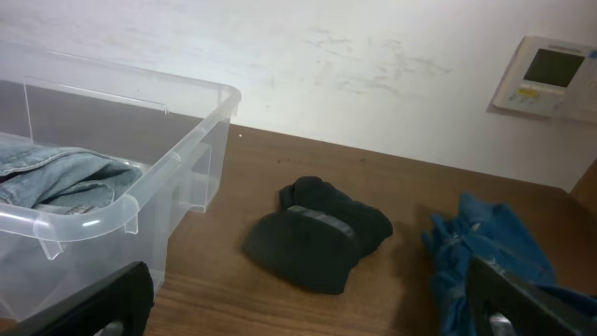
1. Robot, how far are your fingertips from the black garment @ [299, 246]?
0.207 metres
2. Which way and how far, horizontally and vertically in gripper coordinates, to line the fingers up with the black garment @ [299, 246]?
right: 0.003 metres and down: 0.124 metres
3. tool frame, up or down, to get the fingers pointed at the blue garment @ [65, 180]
down
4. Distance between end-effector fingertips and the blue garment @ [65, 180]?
0.351 metres
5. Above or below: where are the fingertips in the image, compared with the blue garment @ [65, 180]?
below
